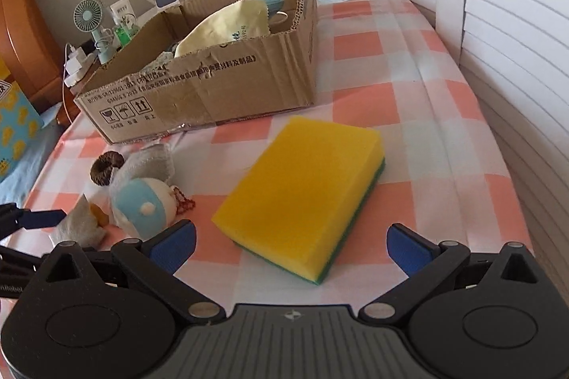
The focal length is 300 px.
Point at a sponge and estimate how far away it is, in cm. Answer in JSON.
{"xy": [294, 206], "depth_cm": 15.2}
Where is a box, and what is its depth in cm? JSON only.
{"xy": [263, 75], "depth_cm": 23.6}
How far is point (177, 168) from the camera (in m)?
0.256
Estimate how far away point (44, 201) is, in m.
0.283
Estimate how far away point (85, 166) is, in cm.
30.5
